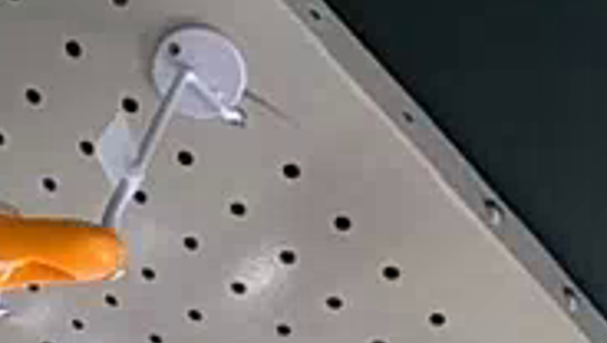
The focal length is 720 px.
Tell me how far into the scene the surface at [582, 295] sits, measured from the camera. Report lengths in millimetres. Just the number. 309
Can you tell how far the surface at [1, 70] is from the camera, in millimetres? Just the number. 268
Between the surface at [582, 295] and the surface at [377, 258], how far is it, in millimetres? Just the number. 89
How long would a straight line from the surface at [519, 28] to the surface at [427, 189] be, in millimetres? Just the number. 62
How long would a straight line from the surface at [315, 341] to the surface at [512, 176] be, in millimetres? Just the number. 105
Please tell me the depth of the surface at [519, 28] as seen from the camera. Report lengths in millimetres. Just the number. 263
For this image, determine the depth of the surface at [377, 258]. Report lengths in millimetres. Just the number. 284
